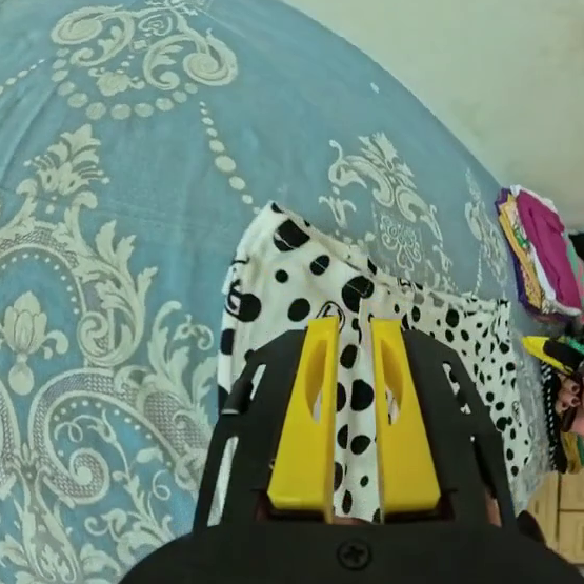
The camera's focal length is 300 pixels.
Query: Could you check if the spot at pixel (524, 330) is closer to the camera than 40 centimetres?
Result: no
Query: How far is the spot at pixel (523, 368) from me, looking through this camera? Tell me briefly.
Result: About 79.2 centimetres.
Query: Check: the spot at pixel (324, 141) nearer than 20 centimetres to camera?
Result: no
